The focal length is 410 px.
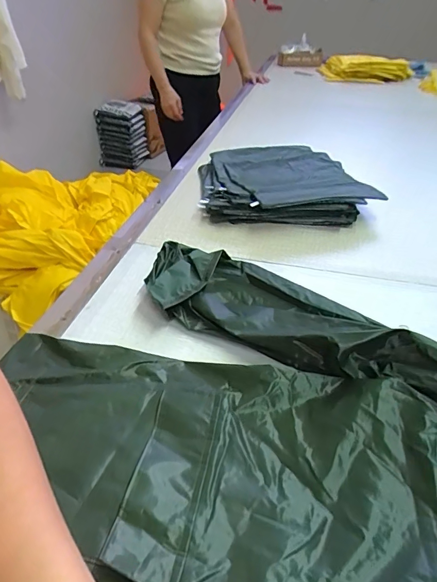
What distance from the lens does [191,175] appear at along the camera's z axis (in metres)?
0.997

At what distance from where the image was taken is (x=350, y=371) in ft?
1.513

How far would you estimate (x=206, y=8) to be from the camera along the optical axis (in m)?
1.574

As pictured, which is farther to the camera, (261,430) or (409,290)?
(409,290)

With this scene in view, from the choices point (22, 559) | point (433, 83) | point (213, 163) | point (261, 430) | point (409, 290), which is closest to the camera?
point (22, 559)

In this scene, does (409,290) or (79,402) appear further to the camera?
(409,290)

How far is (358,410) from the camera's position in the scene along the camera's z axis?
416 millimetres

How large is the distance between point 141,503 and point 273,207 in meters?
0.558

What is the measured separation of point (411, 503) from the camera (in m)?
0.358

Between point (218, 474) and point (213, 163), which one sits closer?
point (218, 474)

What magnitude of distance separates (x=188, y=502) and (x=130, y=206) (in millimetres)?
1226

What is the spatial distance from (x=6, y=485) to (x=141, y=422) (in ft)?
0.678

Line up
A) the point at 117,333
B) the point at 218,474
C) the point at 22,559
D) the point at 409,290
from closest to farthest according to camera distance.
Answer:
the point at 22,559 → the point at 218,474 → the point at 117,333 → the point at 409,290

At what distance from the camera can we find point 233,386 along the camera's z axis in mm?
472

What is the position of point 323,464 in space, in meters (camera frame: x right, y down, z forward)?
(0.102, 0.168, 0.392)

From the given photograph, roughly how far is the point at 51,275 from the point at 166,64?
1.030 m

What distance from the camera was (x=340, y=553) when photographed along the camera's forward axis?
1.102 feet

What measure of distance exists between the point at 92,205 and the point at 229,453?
1.149 meters

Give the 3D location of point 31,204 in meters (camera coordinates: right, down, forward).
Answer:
(-0.602, -0.278, 1.306)

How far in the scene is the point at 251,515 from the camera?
0.364 metres

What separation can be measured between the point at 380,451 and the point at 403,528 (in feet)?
0.215

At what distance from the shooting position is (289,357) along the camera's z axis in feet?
1.604

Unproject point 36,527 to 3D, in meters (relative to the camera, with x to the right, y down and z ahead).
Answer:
(-0.107, 0.139, 0.238)
